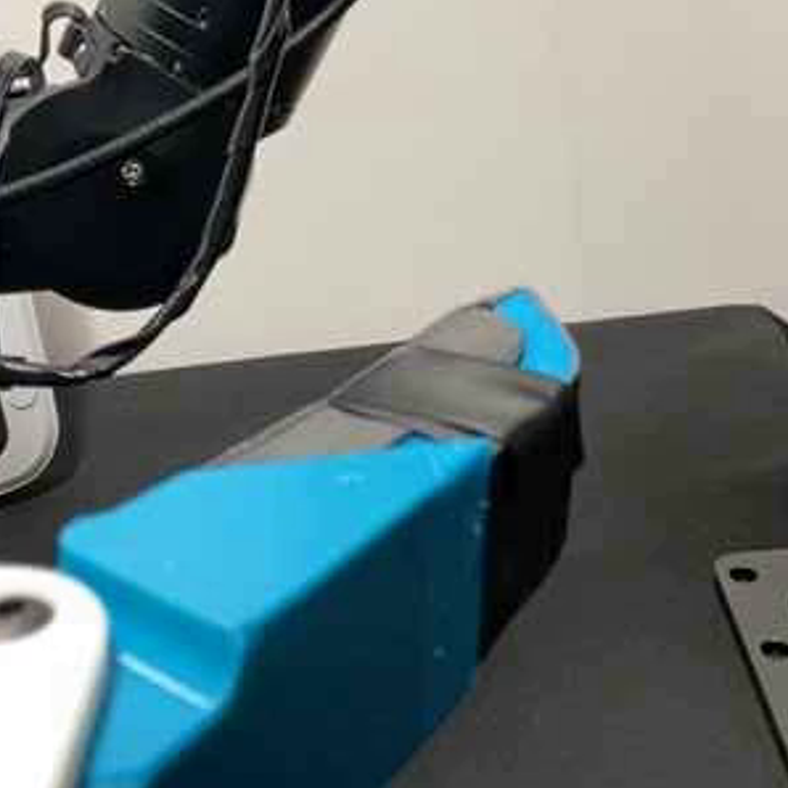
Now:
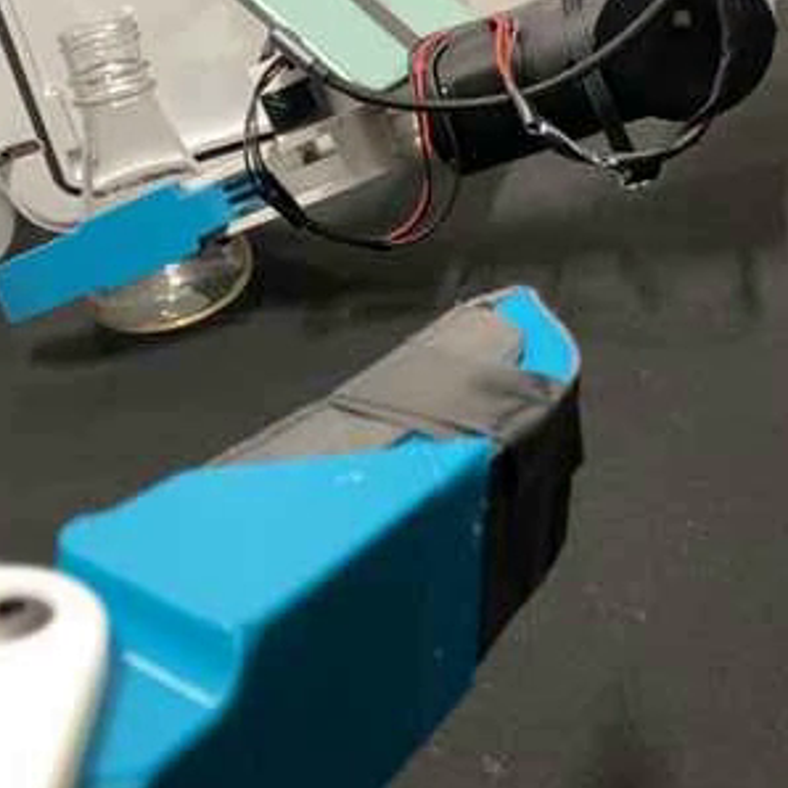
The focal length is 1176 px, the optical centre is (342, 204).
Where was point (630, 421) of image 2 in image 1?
out of view
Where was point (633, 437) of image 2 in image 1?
out of view
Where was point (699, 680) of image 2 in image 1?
out of view
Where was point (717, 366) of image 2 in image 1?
out of view
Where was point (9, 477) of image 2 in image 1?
out of view
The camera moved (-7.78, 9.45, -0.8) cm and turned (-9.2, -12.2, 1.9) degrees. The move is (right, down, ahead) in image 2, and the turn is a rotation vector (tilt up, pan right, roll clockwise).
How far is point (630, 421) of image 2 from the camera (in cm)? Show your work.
In image 1: out of view, so can't triangulate
Depth by eye ≈ 37.8 cm
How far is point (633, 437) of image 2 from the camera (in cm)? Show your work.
In image 1: out of view, so can't triangulate
Depth by eye ≈ 37.1 cm
